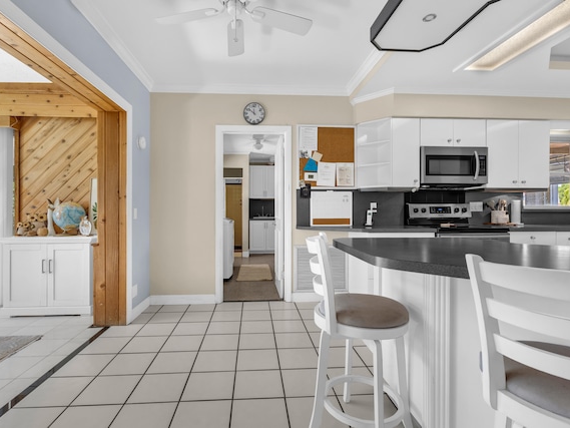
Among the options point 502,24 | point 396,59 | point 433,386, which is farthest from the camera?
point 396,59

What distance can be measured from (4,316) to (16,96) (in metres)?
2.27

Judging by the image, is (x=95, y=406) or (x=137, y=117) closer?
(x=95, y=406)

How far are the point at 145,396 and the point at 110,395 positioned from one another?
0.21 m

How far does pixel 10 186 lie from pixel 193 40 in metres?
2.73

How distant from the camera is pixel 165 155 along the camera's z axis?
366 cm

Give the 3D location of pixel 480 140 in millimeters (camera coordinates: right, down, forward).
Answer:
(2179, -816, 3578)

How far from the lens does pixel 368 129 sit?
370cm

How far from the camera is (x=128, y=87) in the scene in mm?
3076

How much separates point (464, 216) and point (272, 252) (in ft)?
15.0

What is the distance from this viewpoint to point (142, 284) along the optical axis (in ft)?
11.3

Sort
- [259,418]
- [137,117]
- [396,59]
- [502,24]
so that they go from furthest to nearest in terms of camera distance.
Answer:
[137,117] → [396,59] → [502,24] → [259,418]

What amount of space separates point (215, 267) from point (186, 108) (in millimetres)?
1850

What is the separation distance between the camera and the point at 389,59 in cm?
279

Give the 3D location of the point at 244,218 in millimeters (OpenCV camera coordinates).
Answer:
(-925, 91, 7416)

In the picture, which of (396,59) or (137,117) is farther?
(137,117)

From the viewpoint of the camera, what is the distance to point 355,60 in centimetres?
309

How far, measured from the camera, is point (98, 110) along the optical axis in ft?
9.81

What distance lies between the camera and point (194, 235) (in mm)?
3687

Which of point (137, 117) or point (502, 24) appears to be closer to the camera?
point (502, 24)

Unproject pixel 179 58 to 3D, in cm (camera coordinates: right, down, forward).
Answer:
(-101, -149, 309)

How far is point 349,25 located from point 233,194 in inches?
215

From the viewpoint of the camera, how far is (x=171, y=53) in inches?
118
